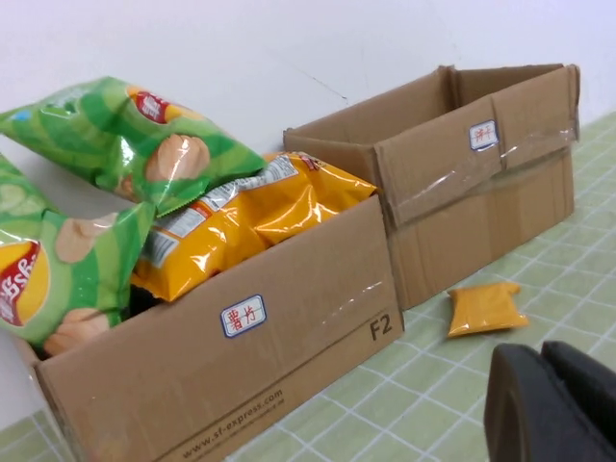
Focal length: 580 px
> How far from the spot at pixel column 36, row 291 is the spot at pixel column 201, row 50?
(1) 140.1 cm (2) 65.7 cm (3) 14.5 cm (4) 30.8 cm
4
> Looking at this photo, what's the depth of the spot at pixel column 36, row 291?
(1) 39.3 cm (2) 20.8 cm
1
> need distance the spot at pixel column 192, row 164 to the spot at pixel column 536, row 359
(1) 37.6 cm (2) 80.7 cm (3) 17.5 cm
1
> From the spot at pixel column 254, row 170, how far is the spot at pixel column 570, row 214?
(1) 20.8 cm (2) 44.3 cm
2
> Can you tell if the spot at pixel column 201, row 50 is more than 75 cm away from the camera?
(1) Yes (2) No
2
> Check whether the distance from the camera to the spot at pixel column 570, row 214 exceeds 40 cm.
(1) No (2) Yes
2
